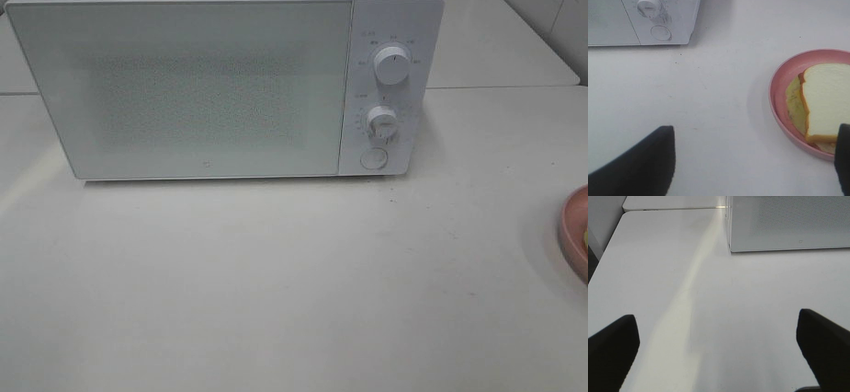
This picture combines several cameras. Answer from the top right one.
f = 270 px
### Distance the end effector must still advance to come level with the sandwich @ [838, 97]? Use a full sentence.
The forward offset of the sandwich @ [838, 97] from the gripper's fingertips along the approach axis is 10.0 inches.

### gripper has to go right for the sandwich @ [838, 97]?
yes

